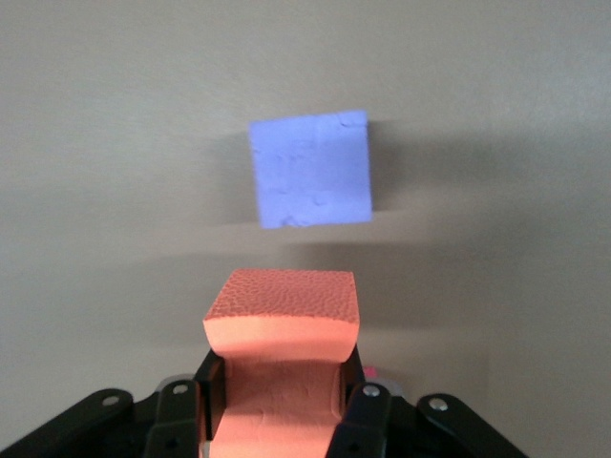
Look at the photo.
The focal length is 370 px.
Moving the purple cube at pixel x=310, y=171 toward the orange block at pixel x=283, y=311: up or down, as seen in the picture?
down
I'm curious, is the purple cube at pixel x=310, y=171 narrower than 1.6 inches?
no
